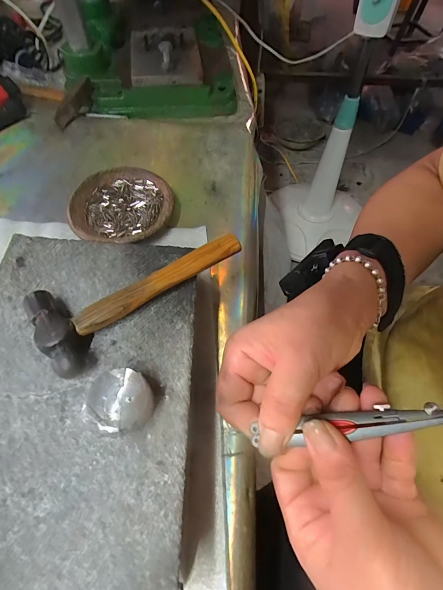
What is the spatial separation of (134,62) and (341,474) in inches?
21.79

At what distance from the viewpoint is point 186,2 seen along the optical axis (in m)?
0.546

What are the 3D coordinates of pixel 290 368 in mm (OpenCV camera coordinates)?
(39, 41, 166)

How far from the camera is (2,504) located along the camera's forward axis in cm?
15.7

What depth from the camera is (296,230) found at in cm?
95.9

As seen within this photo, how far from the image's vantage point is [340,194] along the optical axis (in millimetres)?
1112

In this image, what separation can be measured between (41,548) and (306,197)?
1027 millimetres

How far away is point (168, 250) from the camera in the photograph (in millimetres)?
244

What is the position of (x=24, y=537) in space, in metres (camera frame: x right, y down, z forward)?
(-0.100, 0.123, 0.151)

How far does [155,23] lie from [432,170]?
2.011 feet

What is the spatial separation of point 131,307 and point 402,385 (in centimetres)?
24.3

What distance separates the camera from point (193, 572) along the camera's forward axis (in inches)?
7.50

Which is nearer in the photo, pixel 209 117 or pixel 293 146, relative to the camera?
pixel 209 117

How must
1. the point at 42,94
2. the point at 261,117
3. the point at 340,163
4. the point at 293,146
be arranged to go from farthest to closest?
the point at 293,146 > the point at 261,117 > the point at 340,163 > the point at 42,94

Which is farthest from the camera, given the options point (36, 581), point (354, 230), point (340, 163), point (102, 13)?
point (340, 163)

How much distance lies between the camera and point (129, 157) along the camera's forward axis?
38.3cm

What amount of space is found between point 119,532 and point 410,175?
14.02 inches

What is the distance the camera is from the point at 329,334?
0.171 metres

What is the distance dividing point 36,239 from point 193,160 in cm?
22.7

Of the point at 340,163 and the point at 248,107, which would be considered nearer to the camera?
the point at 248,107

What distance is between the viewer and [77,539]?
5.97 inches

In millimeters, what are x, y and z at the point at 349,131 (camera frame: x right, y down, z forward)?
(328, -420, 765)

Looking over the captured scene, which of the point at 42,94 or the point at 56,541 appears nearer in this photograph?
the point at 56,541
